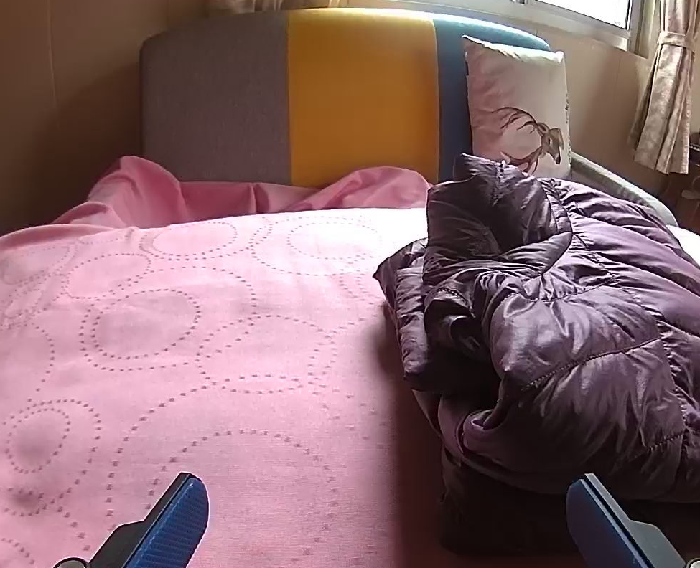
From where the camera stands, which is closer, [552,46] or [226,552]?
[226,552]

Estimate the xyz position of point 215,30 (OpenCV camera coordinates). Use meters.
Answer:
(-0.358, -0.677, 0.990)

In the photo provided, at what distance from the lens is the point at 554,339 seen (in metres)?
0.154

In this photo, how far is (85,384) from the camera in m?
0.288

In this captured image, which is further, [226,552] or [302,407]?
[302,407]

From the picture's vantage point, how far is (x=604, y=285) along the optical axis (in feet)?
0.646

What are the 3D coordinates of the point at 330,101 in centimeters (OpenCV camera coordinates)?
(-5.6, -46.9, 106.6)

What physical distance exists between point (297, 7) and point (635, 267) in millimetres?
1244

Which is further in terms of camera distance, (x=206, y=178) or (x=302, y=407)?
(x=206, y=178)

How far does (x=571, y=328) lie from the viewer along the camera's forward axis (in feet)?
0.526

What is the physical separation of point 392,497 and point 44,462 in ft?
0.735

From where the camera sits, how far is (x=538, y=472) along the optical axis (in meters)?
0.141

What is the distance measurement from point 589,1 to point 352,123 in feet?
4.034

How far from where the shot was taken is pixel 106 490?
209 millimetres

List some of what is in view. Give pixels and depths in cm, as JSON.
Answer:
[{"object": "pink bedspread", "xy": [102, 381], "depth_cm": 29.0}]

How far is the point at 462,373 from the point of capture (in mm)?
186

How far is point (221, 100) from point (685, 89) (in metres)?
1.645

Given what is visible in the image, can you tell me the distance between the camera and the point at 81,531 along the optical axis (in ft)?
0.601
